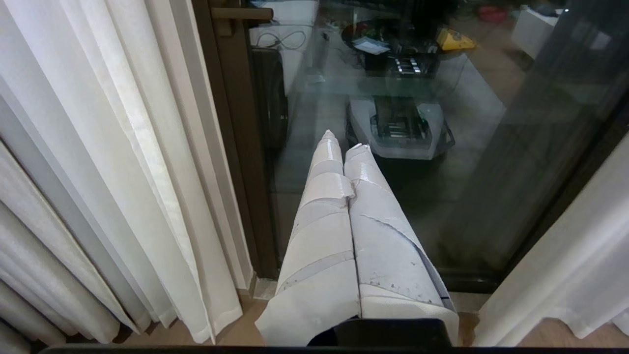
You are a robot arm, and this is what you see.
Q1. What depth does the camera see the spot at (536, 66) at (centimetres)?
A1. 69.7 cm

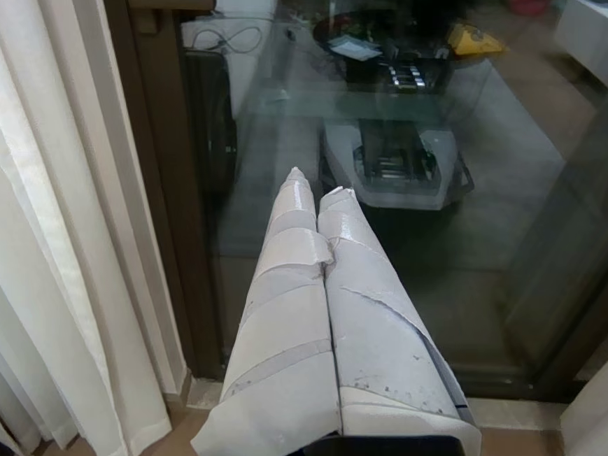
Q2. What depth does the camera see the spot at (146, 333) at (centimetres)?
A2. 101.7 cm

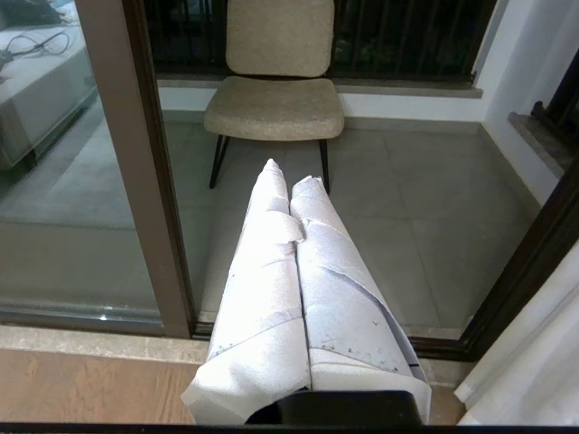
Q3. What depth does the camera see the spot at (404, 114) at (centimetres)?
A3. 247.6 cm

